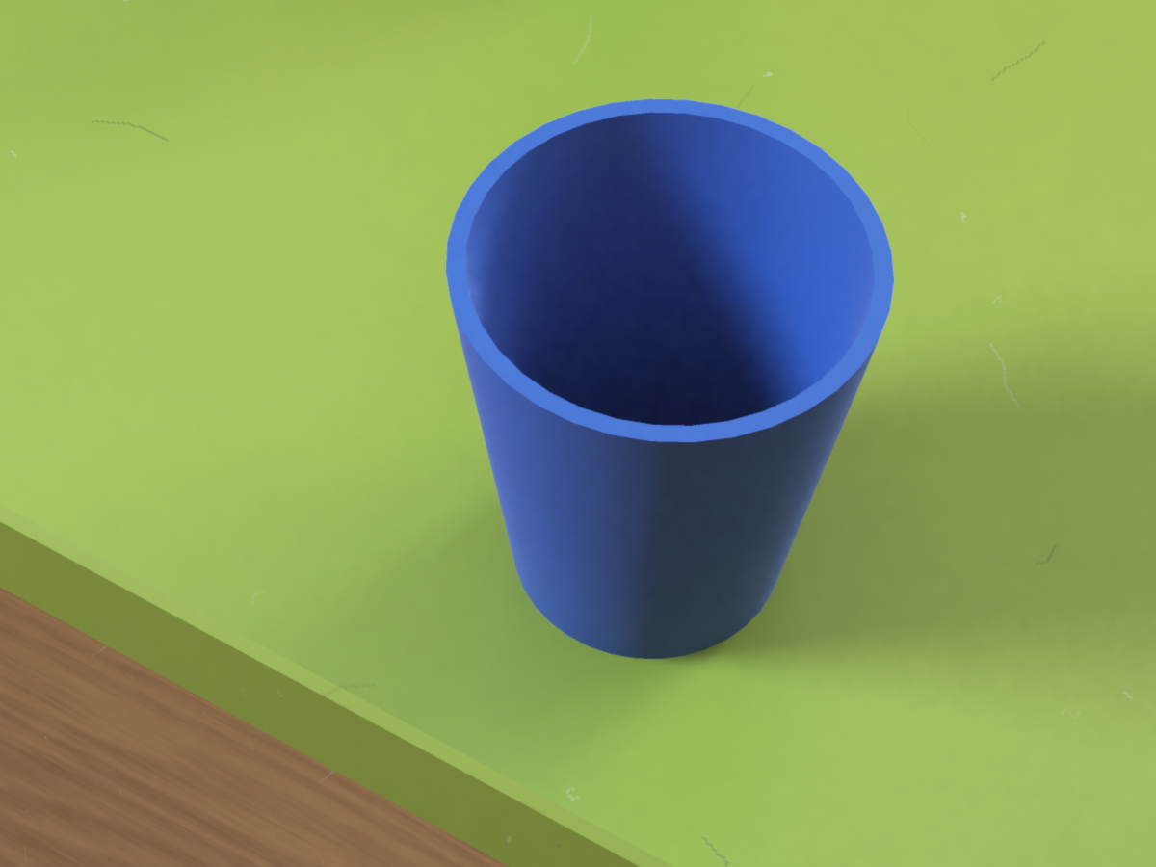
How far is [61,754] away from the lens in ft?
4.866

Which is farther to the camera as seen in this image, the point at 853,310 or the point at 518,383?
the point at 853,310

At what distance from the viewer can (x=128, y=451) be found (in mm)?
455

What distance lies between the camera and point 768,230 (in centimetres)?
41.2

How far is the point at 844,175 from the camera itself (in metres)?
0.394

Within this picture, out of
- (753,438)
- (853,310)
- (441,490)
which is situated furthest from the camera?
(441,490)

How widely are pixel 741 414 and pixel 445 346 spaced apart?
0.206ft

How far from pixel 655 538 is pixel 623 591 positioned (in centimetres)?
2.1

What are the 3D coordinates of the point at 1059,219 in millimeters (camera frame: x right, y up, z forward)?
(95, 42, 494)

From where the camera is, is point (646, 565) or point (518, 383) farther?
point (646, 565)

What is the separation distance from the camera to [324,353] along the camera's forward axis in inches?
18.49

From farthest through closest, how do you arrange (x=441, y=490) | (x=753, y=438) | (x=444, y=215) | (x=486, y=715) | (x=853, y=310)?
(x=444, y=215) → (x=441, y=490) → (x=486, y=715) → (x=853, y=310) → (x=753, y=438)

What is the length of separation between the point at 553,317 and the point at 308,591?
66 mm

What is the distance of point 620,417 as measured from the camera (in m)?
0.451

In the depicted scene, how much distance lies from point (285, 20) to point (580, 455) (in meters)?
0.185

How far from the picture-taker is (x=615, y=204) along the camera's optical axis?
414 millimetres

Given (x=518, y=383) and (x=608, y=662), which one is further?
(x=608, y=662)

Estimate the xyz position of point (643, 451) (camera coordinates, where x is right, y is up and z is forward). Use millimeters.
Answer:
(10, -3, 366)

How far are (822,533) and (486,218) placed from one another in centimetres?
9.6

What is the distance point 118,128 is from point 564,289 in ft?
0.414

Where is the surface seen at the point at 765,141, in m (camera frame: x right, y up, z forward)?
(0.030, 0.047, 0.400)

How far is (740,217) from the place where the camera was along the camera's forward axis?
1.356ft

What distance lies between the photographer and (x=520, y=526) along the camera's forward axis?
412 millimetres
